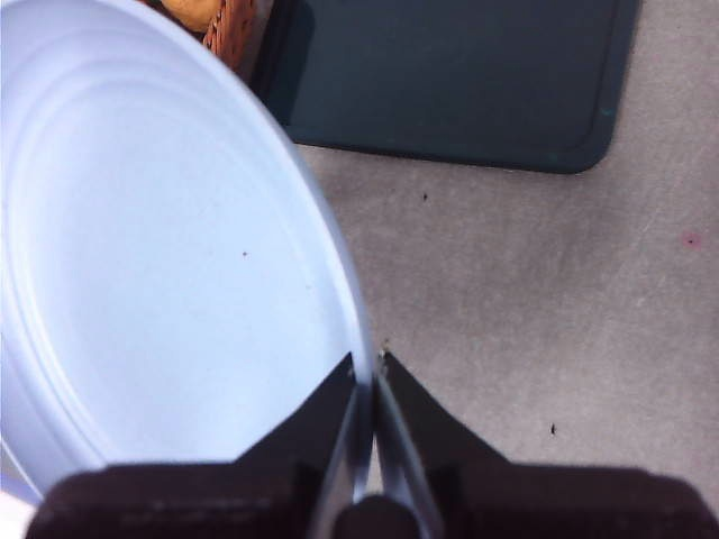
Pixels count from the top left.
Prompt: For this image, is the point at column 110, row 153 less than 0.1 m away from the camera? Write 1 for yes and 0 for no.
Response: 0

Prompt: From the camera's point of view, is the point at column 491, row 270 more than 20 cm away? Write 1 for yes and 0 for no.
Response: 1

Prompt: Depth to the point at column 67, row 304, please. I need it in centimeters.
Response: 20.0 cm.

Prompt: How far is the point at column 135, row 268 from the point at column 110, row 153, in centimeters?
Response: 4.0 cm.

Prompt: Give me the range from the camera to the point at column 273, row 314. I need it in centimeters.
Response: 15.7 cm.

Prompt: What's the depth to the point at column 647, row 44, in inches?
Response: 12.6 in.

